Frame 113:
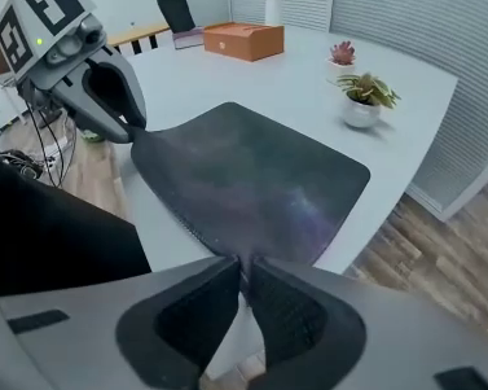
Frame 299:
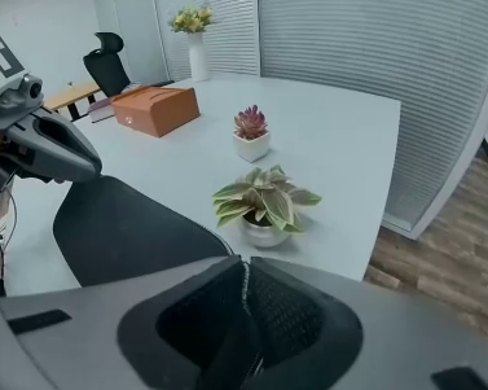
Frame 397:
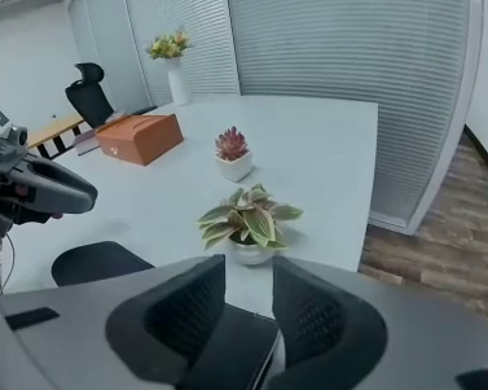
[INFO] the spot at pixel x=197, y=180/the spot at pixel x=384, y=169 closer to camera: The spot at pixel x=197, y=180.
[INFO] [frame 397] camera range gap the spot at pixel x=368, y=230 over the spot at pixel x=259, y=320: 878 millimetres.
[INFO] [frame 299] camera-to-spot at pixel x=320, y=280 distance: 82 millimetres.
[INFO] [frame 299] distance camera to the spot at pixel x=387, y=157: 303 millimetres.
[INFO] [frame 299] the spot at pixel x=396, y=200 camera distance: 912 millimetres.
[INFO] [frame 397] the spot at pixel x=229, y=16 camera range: 767 millimetres.
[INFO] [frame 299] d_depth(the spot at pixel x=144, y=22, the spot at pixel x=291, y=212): 1190 millimetres.
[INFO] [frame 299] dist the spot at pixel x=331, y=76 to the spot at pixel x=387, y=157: 683 millimetres.
